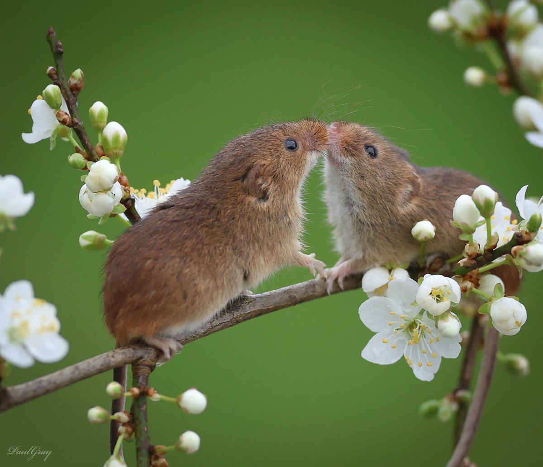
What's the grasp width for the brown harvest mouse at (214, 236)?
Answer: 23 mm.
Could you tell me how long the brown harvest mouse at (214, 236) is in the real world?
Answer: 58 mm.
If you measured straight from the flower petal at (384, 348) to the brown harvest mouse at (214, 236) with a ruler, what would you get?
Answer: 39 mm.
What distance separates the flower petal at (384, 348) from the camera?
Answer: 184 mm.
